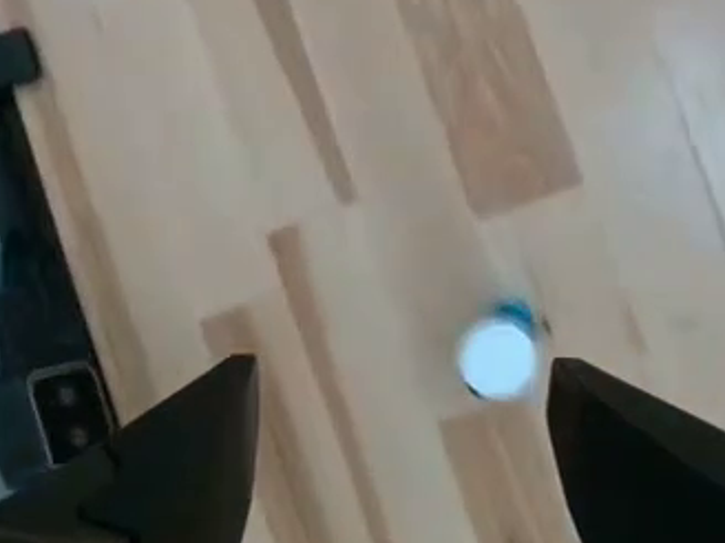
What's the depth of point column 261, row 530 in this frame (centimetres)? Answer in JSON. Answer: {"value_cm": 31.7}
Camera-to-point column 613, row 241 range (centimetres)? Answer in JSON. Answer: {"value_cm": 28.9}
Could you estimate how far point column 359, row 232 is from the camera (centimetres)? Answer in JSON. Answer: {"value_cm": 30.7}
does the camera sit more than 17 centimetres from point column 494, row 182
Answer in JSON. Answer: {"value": true}
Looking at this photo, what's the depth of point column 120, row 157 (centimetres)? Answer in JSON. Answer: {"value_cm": 32.6}
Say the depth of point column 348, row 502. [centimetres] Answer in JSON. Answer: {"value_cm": 31.0}
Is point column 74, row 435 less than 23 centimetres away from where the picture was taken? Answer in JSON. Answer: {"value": false}
